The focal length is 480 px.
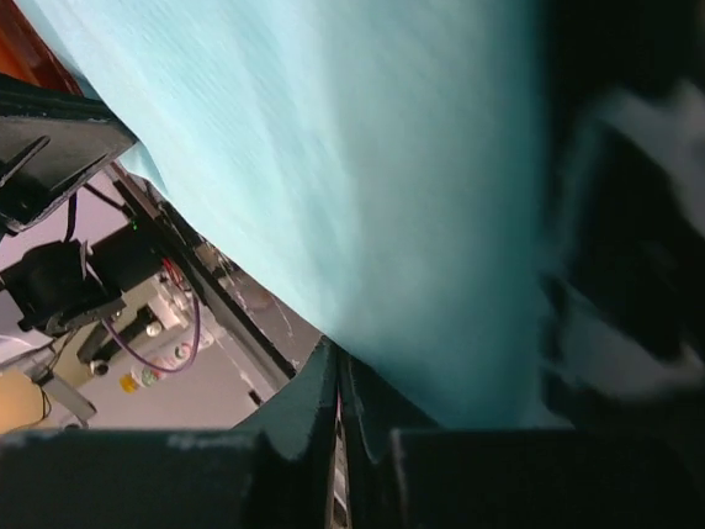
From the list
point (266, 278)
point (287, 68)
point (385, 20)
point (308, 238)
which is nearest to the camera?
point (385, 20)

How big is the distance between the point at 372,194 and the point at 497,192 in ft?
0.083

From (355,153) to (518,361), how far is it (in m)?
0.041

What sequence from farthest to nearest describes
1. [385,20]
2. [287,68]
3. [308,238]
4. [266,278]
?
[266,278] → [308,238] → [287,68] → [385,20]

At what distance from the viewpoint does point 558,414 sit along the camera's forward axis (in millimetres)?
74

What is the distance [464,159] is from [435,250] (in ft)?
0.064

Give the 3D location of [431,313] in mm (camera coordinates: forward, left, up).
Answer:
(86, -14, -9)

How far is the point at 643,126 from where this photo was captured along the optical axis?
39mm

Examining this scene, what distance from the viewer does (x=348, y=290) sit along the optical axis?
10.7 centimetres

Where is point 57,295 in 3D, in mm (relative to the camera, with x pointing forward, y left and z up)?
(467, 291, -30)

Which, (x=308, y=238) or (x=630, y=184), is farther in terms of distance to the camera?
(x=308, y=238)

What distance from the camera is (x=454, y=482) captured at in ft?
0.104

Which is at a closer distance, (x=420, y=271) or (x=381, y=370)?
(x=420, y=271)

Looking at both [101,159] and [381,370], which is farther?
[101,159]

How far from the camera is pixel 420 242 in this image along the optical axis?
76mm

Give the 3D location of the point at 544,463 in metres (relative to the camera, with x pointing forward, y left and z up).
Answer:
(0.033, -0.013, -0.014)

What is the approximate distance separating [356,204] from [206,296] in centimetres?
43.4

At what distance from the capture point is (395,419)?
8.3cm

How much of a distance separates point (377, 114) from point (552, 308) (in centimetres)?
3.4

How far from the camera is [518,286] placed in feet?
0.209

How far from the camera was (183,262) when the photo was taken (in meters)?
0.463

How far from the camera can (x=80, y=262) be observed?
49.2cm

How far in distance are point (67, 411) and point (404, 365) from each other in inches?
40.73
